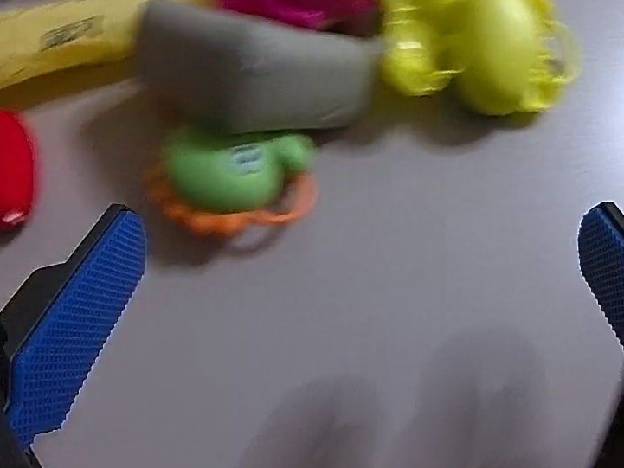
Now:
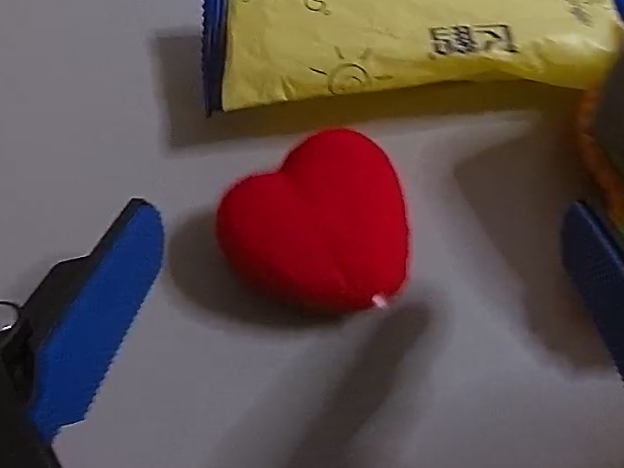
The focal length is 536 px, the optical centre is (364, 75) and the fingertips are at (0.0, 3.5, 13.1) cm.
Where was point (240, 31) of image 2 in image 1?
out of view
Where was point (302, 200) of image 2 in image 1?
out of view
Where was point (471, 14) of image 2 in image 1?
[74, 16]
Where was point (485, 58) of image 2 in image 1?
[73, 46]
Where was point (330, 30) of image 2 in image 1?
out of view
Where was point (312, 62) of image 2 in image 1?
out of view
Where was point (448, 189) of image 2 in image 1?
[80, 142]
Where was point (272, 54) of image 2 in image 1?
out of view
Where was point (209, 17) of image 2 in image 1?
out of view
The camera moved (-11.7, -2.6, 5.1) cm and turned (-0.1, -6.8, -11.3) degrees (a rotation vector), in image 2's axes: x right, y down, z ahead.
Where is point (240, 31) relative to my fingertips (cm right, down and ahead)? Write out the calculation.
Same point in image 1: out of view, so can't triangulate
Estimated depth ≈ 15.0 cm
Right of the camera = (x - centre x) · depth / focal length = (240 - 364) · 15.0 / 536 = -3.5 cm
Down from the camera = (y - centre y) · depth / focal length = (31 - 75) · 15.0 / 536 = -1.2 cm
From the fingertips = (right, down, depth) - fingertips = (-3.5, -1.2, 15.0) - (0.0, 3.5, 13.1) = (-3.5, -4.7, 1.9) cm
Is that point where the fingertips would close? no
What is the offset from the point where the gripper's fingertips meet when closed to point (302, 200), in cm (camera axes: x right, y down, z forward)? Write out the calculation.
Same point in image 1: out of view, so can't triangulate
Estimated depth ≈ 12.3 cm
Right of the camera ≈ -1.5 cm
Down from the camera ≈ 3.0 cm
From the fingertips = (right, down, depth) - fingertips = (-1.5, 3.0, 12.3) - (0.0, 3.5, 13.1) = (-1.5, -0.5, -0.8) cm
Is that point where the fingertips would close? yes
